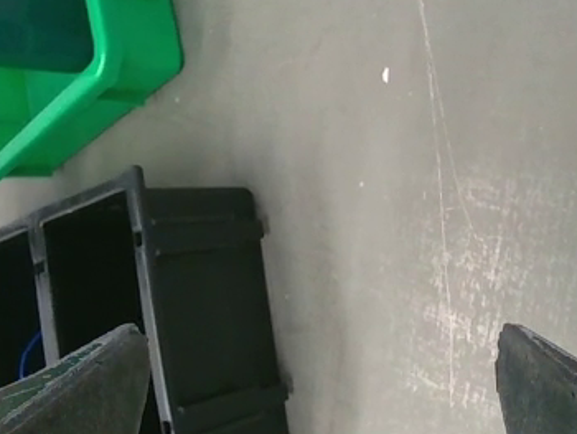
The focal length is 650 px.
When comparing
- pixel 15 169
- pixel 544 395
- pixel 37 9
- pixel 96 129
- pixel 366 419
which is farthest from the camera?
pixel 15 169

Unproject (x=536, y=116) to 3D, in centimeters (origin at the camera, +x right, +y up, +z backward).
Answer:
(9.6, 3.9, -24.6)

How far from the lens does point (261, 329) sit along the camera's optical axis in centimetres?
35.6

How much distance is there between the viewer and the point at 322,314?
33.5cm

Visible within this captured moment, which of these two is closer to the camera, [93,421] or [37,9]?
[93,421]

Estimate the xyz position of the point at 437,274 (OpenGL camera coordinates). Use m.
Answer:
(0.066, -0.026, -0.281)

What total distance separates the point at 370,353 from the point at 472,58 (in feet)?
0.475

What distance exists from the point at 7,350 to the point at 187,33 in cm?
26.6

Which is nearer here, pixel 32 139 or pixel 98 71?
pixel 98 71

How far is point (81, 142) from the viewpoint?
1.618 feet

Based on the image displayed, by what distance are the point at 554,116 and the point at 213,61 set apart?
0.218m

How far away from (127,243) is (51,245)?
0.167 feet

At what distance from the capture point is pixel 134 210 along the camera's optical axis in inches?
12.43

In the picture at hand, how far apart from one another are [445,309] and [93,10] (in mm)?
249

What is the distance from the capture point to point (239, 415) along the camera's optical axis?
0.326 meters

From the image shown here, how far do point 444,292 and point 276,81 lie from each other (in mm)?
150

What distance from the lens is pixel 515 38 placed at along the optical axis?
252mm

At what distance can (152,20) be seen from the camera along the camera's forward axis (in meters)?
0.399

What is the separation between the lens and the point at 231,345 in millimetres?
338

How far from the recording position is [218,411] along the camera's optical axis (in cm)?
31.6

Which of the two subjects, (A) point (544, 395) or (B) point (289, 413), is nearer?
(A) point (544, 395)

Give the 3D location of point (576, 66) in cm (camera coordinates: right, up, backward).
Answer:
(10.7, 5.6, -23.4)

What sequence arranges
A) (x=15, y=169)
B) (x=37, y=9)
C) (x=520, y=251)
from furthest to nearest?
(x=15, y=169) → (x=37, y=9) → (x=520, y=251)
